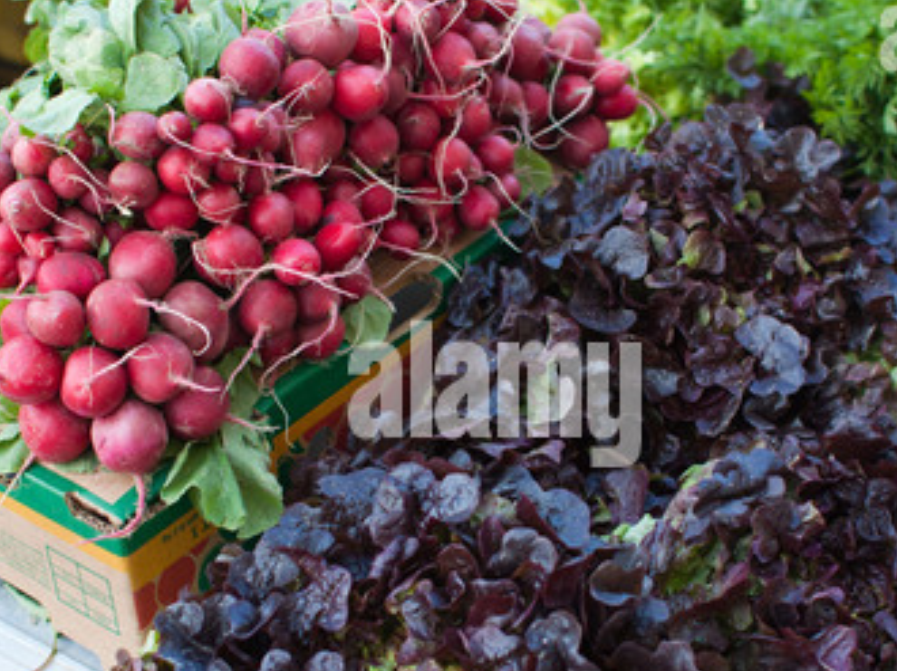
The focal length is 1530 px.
What's the depth to the red radish near (197, 319)? Measure in inches. Round it. Just the number. 25
Does a 2.4 in opening suffice to grasp the red radish near (197, 319) across its width? Yes
